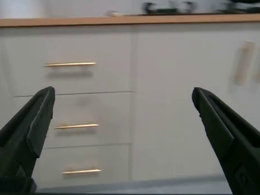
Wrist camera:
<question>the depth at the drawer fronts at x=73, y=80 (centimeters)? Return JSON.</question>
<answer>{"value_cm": 60.6}</answer>
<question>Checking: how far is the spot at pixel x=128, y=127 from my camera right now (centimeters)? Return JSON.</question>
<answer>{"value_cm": 73.8}</answer>
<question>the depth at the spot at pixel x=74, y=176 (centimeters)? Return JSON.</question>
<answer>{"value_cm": 80.0}</answer>
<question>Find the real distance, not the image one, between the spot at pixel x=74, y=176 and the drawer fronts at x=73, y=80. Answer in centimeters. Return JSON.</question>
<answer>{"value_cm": 46.0}</answer>
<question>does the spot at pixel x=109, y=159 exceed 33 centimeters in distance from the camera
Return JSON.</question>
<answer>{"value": true}</answer>
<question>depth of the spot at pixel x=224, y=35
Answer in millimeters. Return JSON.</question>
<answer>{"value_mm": 653}</answer>
